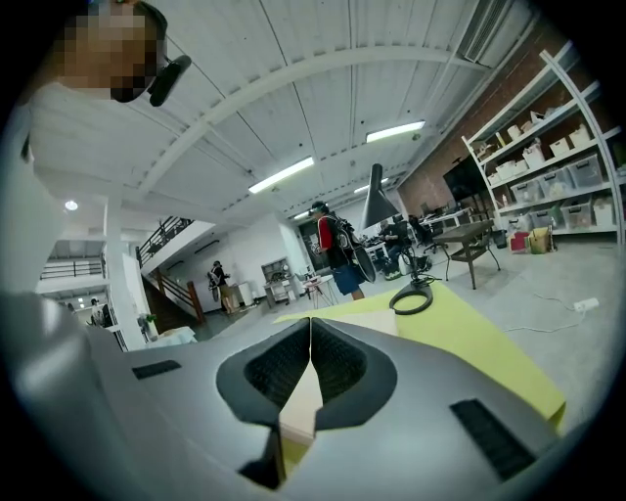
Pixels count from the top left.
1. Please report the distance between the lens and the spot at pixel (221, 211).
3.43m.
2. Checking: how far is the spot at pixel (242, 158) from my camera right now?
2.07m.
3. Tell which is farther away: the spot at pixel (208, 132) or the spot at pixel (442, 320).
The spot at pixel (208, 132).
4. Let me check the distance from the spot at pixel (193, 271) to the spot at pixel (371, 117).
6.91m.
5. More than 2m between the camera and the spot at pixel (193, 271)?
Yes.
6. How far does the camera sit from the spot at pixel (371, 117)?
1.99m.
